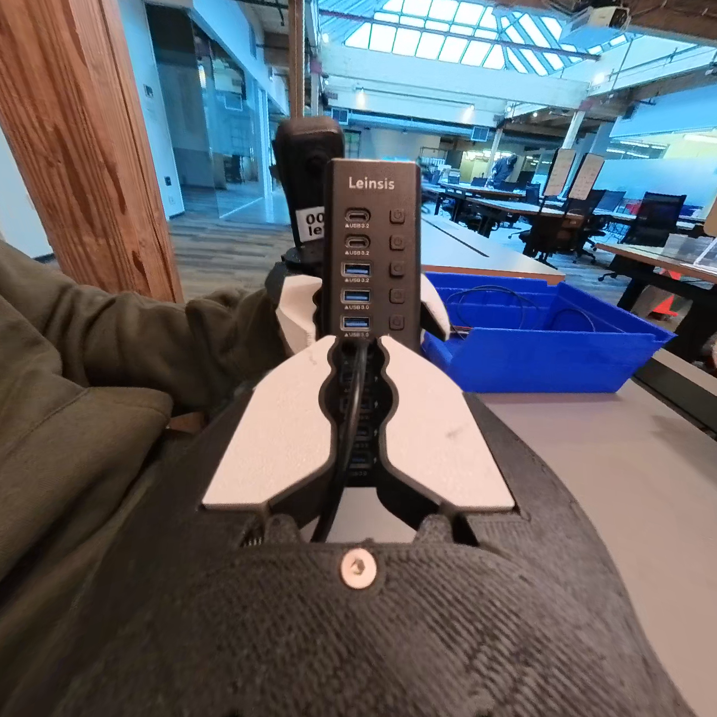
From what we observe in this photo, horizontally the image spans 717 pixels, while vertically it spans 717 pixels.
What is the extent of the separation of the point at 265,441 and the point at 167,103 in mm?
6142

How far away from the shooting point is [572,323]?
1.722 feet

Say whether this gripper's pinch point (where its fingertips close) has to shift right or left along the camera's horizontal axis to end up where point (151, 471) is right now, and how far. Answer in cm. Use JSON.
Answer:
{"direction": "left", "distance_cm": 18.3}

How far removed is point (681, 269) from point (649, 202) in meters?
2.952

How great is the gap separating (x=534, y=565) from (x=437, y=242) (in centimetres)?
114.1

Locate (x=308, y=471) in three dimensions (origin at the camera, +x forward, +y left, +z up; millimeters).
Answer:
(70, 12, -26)

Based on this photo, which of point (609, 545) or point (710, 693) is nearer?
point (710, 693)

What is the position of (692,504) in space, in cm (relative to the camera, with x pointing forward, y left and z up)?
(29.1, -32.3, -14.1)

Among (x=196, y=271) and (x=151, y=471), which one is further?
(x=196, y=271)

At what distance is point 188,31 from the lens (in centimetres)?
391.9

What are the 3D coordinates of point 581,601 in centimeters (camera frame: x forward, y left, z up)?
(5.0, -3.7, -4.0)

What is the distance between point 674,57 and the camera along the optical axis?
4667mm

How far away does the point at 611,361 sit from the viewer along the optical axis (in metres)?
0.395

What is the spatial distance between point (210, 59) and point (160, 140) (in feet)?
5.195

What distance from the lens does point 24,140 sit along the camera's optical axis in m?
0.546

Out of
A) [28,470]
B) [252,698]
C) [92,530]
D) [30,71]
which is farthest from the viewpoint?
[30,71]

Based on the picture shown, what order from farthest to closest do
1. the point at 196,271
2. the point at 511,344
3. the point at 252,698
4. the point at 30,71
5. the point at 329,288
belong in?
1. the point at 196,271
2. the point at 30,71
3. the point at 511,344
4. the point at 329,288
5. the point at 252,698

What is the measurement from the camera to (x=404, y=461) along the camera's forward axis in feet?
0.239

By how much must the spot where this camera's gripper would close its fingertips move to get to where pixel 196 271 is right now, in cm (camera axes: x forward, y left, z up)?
(263.6, 149.6, 79.5)

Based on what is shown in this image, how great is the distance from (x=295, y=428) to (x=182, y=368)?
27.4cm

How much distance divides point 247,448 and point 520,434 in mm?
354

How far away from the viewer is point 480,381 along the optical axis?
394mm

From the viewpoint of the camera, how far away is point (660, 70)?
4.789 m

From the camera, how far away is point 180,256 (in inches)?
122.80

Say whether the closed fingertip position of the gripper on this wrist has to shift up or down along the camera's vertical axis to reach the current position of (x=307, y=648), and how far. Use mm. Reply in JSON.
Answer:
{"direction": "down", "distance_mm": 48}

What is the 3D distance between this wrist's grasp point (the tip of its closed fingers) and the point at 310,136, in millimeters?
144

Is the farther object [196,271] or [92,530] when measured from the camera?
[196,271]
